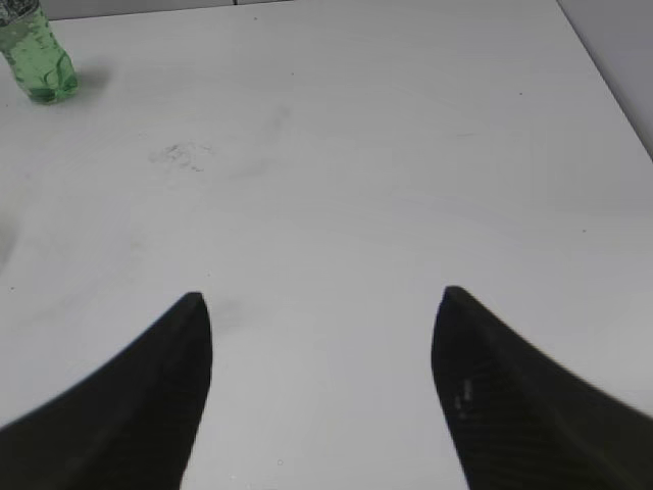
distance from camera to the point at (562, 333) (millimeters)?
349 mm

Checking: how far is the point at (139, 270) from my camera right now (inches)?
15.9 in

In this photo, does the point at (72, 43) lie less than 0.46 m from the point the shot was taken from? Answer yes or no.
No

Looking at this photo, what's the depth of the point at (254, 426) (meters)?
0.323 m

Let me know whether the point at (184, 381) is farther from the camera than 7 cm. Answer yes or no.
Yes

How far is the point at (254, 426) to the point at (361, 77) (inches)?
14.7 in

